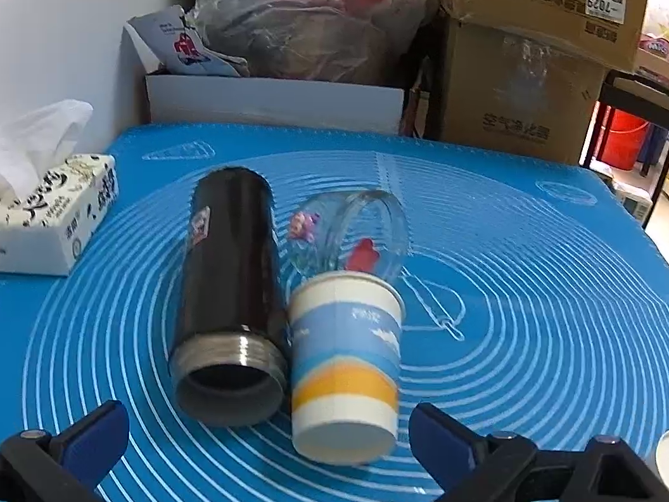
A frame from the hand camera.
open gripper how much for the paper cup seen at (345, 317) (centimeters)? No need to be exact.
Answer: A gripper closing on the paper cup seen at (345, 317) needs an opening of about 5cm.
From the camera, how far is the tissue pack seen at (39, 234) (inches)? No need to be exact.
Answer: From the viewpoint of this photo, the tissue pack seen at (39, 234) is 13in away.
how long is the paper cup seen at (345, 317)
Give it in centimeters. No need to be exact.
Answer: The estimated length of the paper cup seen at (345, 317) is 10cm.
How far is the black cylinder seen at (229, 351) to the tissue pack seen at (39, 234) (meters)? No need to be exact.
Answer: From the black cylinder seen at (229, 351) to the tissue pack seen at (39, 234) it is 0.20m.
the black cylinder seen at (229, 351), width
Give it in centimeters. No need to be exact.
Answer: To grasp the black cylinder seen at (229, 351), the gripper must open about 6cm.
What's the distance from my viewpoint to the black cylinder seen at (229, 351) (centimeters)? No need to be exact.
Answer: The black cylinder seen at (229, 351) has a depth from the camera of 22cm.
